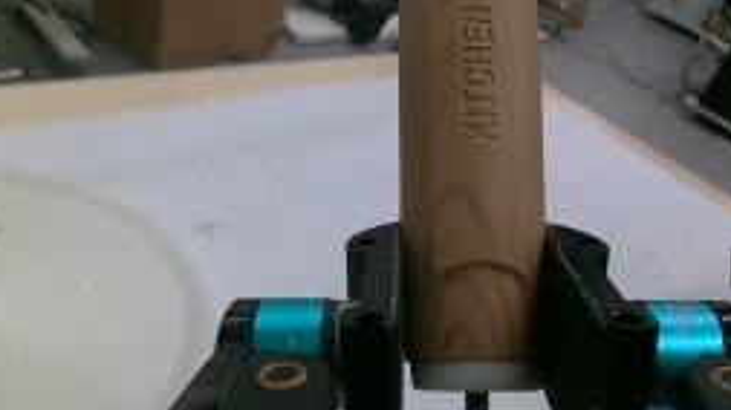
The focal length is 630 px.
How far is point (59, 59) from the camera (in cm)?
164.1
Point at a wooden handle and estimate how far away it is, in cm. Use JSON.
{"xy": [472, 67], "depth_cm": 9.1}
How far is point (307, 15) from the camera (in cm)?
246.4
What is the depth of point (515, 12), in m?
0.095
